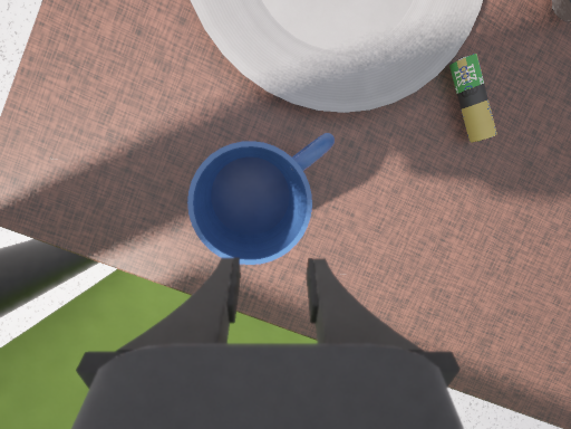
**From this vantage point, how far off is the battery at (473, 98)? Answer in cm.**
26.3 cm.

**What depth would a depth sensor at the camera report for the mug at (253, 199)? Answer in cm.**
26.6 cm.

**Measure the straight-line distance from the battery at (473, 98) to the mug at (253, 199). Answer in cm.**
20.4 cm.

**Depth estimate for the surface at (243, 238), please. Answer in cm.**
25.0 cm.

**What's the z-distance of the surface at (358, 115) from the camera? Answer in cm.**
27.2 cm.

**Say how far the surface at (71, 323) is from the surface at (243, 238). Answer in cm.**
41.5 cm.

**Tell me how far into the scene the surface at (99, 127) sits, measured from the camera. Answer in cm.**
25.0 cm.

